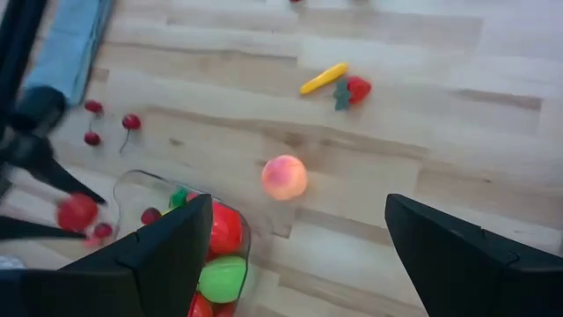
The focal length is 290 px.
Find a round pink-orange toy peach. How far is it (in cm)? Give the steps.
Position in the image: (284, 172)
Endpoints: (277, 156), (291, 198)
Size in the image = √((291 - 277)² + (198 - 156)²) = 44 px
Real size ≈ 5.1 cm
Depth = focal length · real size / size in the image = 290 · 5.1 / 44 = 33.6 cm
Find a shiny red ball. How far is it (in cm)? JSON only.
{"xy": [132, 121], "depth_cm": 43.1}
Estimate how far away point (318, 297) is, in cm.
33.6
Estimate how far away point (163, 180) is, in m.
0.418
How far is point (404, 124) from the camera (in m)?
0.338
